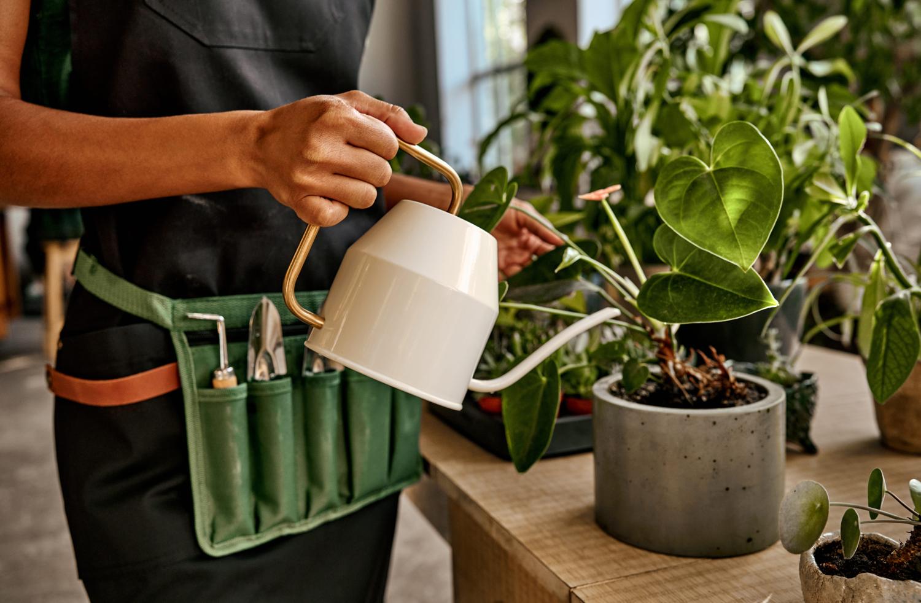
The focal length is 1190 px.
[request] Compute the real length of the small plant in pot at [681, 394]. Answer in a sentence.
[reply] That's around 36.9 cm.
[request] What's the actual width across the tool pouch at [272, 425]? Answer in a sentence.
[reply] My estimate is 37.4 cm.
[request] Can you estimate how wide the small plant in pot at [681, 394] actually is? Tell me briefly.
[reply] The small plant in pot at [681, 394]: about 23.4 cm.
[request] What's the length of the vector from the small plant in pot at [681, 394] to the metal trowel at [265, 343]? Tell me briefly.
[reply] Somewhere around 39.8 cm.
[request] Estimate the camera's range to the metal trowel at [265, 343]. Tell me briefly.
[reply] Roughly 114.8 cm from the viewpoint.
